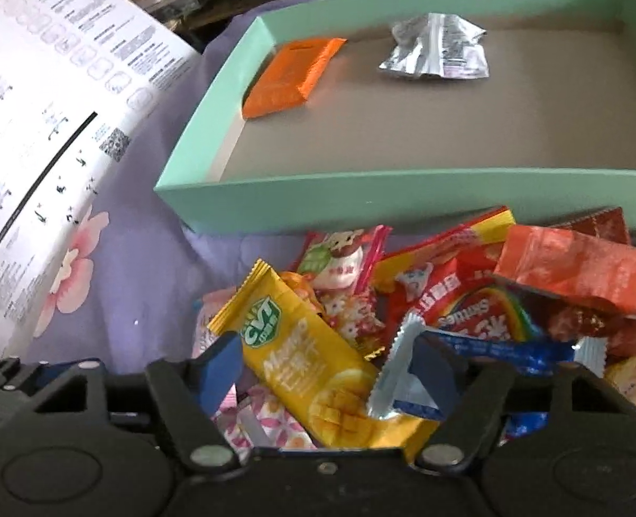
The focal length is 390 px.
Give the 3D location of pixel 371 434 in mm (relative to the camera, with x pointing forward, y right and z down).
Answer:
(165, 24, 80)

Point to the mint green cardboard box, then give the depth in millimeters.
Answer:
(443, 195), 194 millimeters

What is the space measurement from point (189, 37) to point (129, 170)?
35.1 centimetres

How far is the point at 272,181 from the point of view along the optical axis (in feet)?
0.705

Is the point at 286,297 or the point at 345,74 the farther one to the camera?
the point at 345,74

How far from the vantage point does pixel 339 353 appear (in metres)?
0.183

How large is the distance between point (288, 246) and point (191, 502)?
0.218 m

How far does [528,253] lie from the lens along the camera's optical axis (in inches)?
6.39

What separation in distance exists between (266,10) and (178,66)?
18.7 cm

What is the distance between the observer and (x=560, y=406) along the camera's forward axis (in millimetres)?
65

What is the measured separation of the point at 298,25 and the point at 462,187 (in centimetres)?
28.2

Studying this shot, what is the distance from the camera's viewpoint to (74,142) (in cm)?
46.3

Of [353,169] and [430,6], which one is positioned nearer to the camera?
[353,169]

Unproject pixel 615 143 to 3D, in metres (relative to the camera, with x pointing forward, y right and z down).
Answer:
(0.207, 0.206, -0.078)

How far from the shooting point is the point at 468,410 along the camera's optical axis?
0.068 meters

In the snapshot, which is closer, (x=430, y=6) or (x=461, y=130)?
(x=461, y=130)

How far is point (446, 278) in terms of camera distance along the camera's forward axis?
7.23 inches

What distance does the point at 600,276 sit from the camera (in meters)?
0.138

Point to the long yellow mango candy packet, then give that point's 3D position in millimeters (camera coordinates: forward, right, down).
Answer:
[311,367], at (189, -3, 54)
